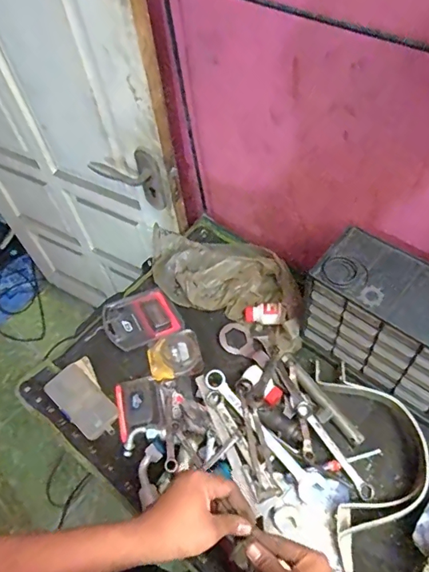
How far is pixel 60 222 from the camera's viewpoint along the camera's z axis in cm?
129.0

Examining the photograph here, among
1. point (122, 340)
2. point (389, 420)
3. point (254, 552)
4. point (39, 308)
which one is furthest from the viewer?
point (39, 308)

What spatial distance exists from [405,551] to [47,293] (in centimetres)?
157.4

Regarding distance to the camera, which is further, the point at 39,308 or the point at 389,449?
the point at 39,308

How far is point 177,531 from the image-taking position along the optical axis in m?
0.453

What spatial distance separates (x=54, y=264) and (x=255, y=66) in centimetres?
110.9

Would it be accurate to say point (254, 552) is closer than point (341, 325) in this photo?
Yes

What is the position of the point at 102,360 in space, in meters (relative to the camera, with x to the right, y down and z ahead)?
(-0.205, 0.136, 0.801)

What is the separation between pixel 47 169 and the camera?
1.089 meters

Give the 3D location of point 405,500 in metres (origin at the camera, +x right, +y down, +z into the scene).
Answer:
(0.268, 0.302, 0.616)

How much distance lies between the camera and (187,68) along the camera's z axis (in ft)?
2.256

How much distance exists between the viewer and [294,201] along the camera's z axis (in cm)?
78.9

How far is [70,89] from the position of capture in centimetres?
106.7

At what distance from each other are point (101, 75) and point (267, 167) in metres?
0.323

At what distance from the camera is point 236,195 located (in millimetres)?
861

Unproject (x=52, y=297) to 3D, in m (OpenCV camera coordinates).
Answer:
(-0.659, 0.048, 1.785)

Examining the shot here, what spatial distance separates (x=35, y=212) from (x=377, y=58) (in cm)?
107.9

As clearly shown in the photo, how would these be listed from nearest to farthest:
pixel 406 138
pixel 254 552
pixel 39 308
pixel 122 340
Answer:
pixel 254 552 < pixel 406 138 < pixel 122 340 < pixel 39 308

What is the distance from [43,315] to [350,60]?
1526 millimetres

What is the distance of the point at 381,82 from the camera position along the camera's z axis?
20.56 inches

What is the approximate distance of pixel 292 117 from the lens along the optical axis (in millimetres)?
638

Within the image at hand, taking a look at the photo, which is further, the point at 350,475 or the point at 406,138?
the point at 350,475

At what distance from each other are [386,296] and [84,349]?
531 mm
